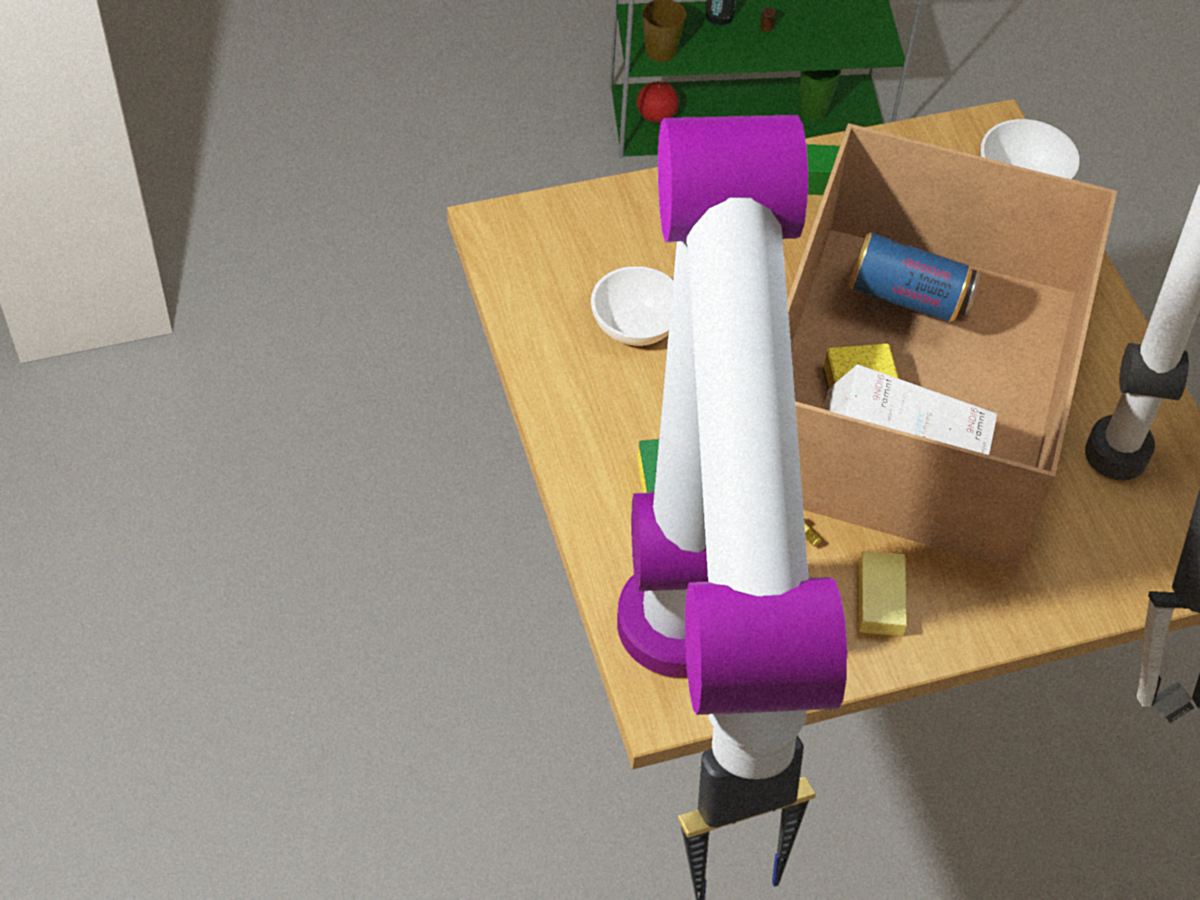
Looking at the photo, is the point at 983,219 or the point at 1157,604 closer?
the point at 1157,604

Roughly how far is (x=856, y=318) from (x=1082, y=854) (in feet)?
3.549

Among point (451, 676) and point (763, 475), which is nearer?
point (763, 475)

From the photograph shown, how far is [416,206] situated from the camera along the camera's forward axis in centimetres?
350.6

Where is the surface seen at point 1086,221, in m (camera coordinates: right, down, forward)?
(0.538, -0.253, 2.089)

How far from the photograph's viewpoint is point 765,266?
137.7 centimetres

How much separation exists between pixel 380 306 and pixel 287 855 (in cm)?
104.6

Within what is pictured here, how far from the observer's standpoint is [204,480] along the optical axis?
3130mm

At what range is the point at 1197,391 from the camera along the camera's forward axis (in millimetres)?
3321

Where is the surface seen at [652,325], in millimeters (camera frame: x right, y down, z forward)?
(59, -140, 2127)

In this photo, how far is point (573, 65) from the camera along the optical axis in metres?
3.743

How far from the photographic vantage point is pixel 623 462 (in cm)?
202.0

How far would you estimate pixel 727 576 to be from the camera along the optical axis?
1.322 m

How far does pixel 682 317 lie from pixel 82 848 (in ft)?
5.348

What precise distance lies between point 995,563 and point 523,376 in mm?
547

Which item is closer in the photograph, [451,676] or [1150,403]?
[1150,403]

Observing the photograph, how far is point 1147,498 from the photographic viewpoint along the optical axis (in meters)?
2.019

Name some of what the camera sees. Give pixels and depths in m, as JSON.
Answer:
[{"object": "can", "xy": [910, 277], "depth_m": 2.055}, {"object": "bowl", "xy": [634, 305], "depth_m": 2.143}]
